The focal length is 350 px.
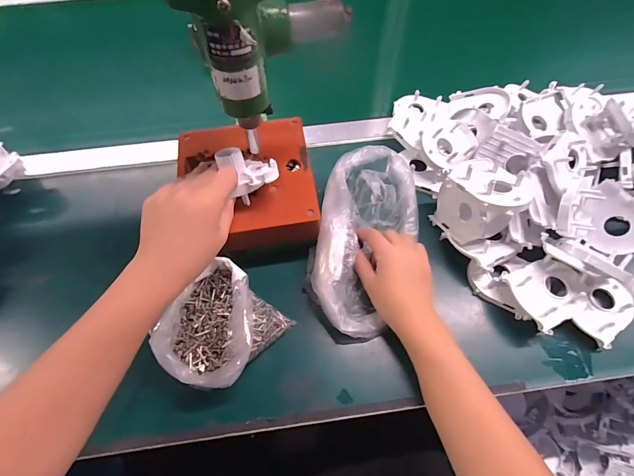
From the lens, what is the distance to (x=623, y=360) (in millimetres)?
365

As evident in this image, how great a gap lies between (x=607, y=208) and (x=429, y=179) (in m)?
0.203

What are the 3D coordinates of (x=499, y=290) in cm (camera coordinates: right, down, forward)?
(20.3, 5.8, 39.4)

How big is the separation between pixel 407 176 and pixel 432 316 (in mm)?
172

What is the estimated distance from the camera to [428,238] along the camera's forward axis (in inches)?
17.74

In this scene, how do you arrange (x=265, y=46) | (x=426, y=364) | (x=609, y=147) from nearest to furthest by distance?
(x=265, y=46) → (x=426, y=364) → (x=609, y=147)

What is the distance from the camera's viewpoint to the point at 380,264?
1.219 feet

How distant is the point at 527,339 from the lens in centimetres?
38.6

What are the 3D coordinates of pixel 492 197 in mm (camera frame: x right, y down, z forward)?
(179, -41, 361)

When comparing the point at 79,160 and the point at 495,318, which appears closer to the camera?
the point at 495,318

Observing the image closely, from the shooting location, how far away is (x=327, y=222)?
39.2cm

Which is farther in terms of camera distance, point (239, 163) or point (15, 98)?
point (15, 98)

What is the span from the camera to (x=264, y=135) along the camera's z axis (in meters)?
0.432

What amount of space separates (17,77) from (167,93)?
0.265 metres

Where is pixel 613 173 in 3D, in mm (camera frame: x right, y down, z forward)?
(361, -79, 432)

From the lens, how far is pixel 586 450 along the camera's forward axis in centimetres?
61.4

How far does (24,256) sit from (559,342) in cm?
64.2

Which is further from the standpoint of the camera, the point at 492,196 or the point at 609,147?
the point at 609,147

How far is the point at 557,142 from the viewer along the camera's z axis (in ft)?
1.325

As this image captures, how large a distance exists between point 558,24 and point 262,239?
3.160 ft

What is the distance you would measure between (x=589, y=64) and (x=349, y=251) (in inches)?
33.62

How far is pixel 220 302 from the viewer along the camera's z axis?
366 millimetres

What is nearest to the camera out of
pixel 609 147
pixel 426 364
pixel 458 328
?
pixel 426 364
